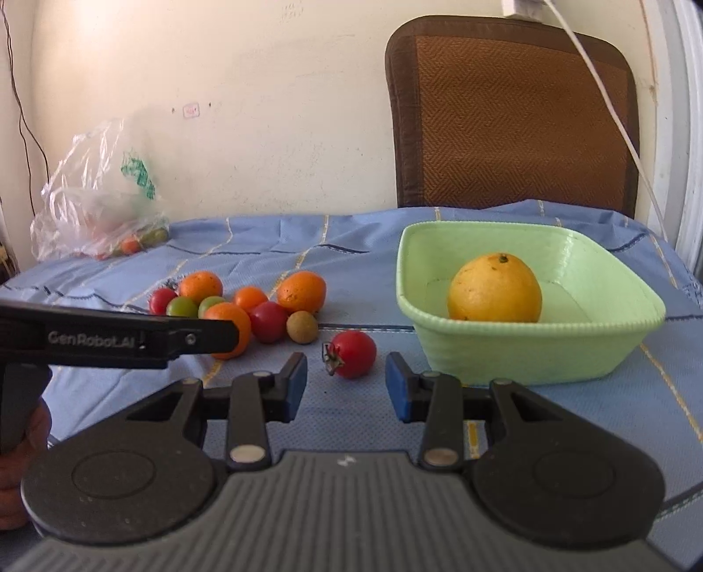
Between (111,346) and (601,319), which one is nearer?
(111,346)

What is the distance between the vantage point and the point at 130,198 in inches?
18.12

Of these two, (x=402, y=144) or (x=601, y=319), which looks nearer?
(x=601, y=319)

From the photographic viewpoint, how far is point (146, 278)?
1.146 ft

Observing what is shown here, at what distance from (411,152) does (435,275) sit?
192mm

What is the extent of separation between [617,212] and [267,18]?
1.916 feet

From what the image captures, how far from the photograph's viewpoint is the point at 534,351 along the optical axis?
139 mm

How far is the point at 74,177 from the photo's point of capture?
0.41m

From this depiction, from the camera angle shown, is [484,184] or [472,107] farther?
[484,184]

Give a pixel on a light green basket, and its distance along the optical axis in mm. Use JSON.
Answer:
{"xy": [527, 334], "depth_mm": 128}

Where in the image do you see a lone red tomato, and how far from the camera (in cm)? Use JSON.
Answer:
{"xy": [351, 354], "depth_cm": 17.8}

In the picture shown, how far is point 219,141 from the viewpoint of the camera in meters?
0.45

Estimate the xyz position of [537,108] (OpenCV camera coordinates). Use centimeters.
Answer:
(24.8, -22.4, 32.4)

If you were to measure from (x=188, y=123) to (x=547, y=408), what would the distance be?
0.56m

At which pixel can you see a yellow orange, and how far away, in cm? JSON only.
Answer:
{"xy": [494, 288], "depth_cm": 17.2}

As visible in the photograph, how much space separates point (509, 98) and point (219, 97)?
0.41 meters

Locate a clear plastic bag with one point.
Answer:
[96,198]

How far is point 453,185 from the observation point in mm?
400

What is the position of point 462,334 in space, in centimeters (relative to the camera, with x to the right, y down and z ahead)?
(5.2, 2.3, 13.7)

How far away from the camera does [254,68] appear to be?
389 mm

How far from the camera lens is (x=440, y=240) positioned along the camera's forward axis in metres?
0.28
